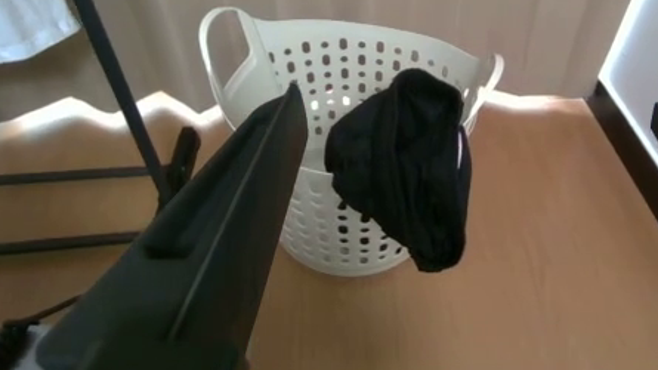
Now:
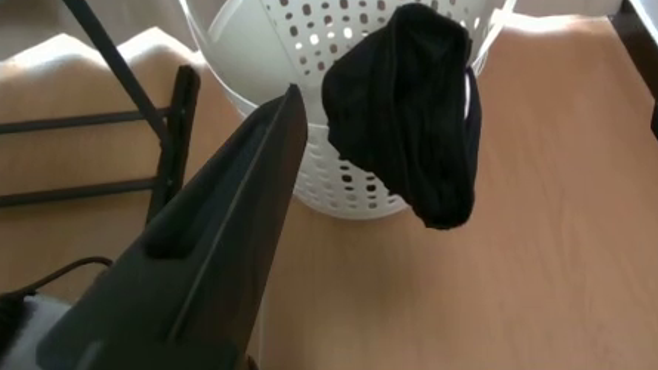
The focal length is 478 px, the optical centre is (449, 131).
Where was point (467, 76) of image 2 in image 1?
[460, 133]
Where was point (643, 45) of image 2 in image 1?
[618, 125]
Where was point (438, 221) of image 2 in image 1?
[432, 261]
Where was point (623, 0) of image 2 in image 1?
[597, 84]
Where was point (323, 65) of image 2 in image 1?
[320, 130]
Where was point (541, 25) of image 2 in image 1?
[522, 103]
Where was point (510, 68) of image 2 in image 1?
[493, 141]
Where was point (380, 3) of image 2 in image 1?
[378, 74]
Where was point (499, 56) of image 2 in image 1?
[482, 129]
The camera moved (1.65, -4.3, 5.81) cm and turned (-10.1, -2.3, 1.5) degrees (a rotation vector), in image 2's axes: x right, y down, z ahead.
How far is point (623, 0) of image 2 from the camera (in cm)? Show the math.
Match in image 1: (597, 84)
Lens distortion: small
Corrected for the turn = (597, 84) rotated by (10.1, 2.3, -1.5) degrees = (621, -9)
Parallax in y = -9 - 0 = -9 px, too small to triangulate
Estimated depth ≈ 116.3 cm
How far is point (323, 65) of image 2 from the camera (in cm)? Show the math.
Match in image 1: (320, 130)
Lens distortion: small
Corrected for the turn = (320, 130) rotated by (10.1, 2.3, -1.5) degrees = (338, 48)
Parallax in y = 48 - 65 = -17 px
Pixels from centre = 48 - 131 = -83 px
Depth = (focal length * move down - pixels from centre * move ahead) / parallax = (478 * (-4.3) - (-83) * 5.81) / (-17) = (-2055.4 - (-482.23)) / (-17) = -1573.17 / (-17) = 92.5 cm
